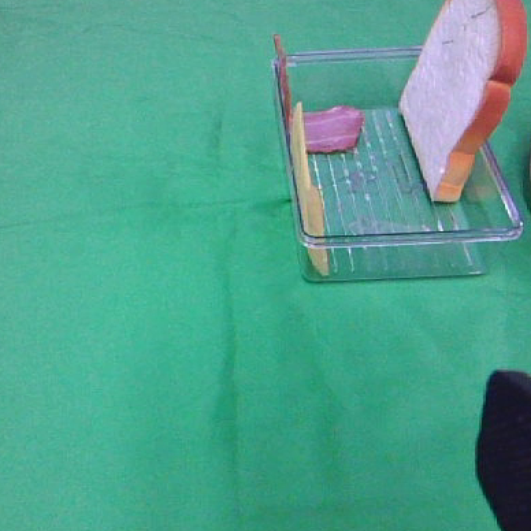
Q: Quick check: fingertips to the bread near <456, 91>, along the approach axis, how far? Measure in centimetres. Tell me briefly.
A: Looks like 34.9 centimetres.
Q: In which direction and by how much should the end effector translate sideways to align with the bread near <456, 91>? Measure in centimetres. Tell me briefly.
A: Probably 16.7 centimetres right.
